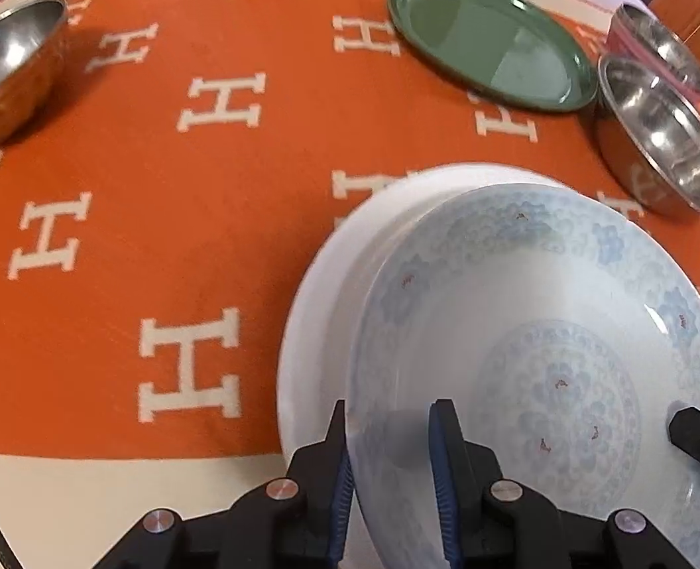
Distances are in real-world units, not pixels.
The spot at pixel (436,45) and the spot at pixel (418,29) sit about 0.019 meters from each other.
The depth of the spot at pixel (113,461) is 0.137 meters.
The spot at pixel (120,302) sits 0.161 meters from the camera.
